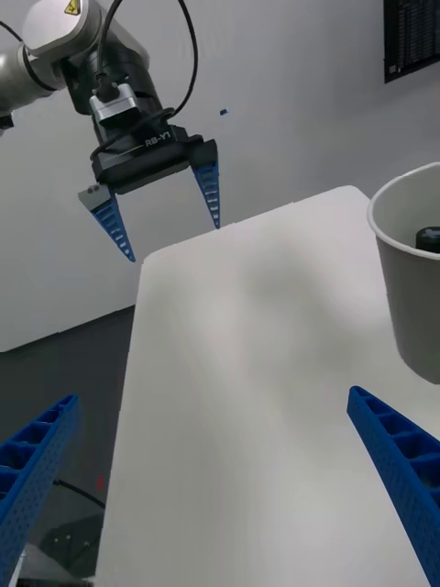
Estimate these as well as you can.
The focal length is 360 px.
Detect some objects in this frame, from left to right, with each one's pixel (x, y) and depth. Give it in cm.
1. black plastic object: [74, 546]; 111.8 cm
2. white cup: [408, 204]; 47.0 cm
3. black plastic object: [412, 30]; 118.9 cm

